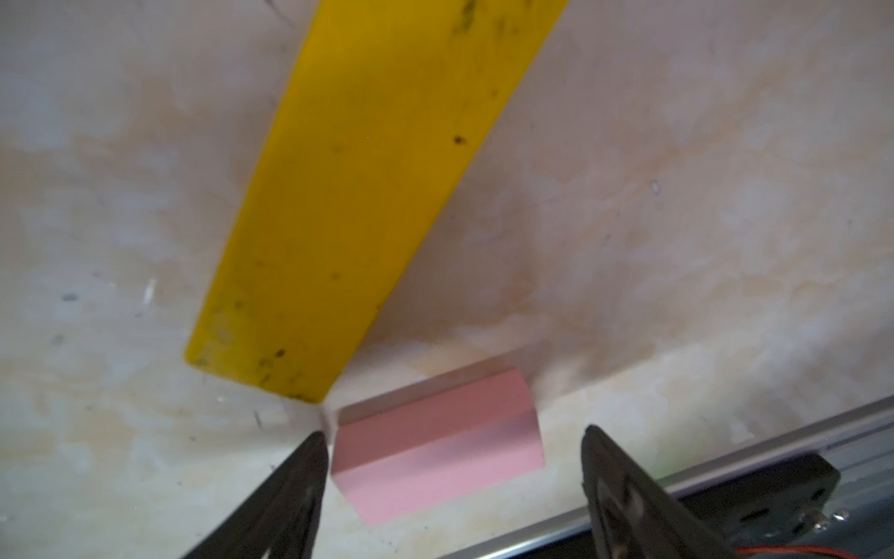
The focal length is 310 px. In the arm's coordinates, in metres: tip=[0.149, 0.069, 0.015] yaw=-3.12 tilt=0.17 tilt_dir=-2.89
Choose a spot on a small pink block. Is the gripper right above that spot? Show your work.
Small pink block: pixel (436, 455)
Going straight down, the gripper lands at: (449, 455)
Offset right in the image ≈ -0.005 m
Offset up in the image ≈ 0.002 m
Image right, in the arm's axes = (cos(yaw), sin(yaw)) = (cos(-3.12), sin(-3.12)) = (-1.000, -0.022)
Image up, in the arm's axes = (-sin(yaw), cos(yaw)) = (0.022, -1.000)
Move = offset right × image right + offset up × image up = -0.005 × (-1.000, -0.022) + 0.002 × (0.022, -1.000) = (0.005, -0.002) m
Goal = tip + move = (0.149, 0.069) + (0.005, -0.002) = (0.154, 0.067) m
Distance to move = √(0.005² + (-0.002)²) = 0.005 m
Lined up (within 0.02 m)? 0.005 < 0.02, so yes
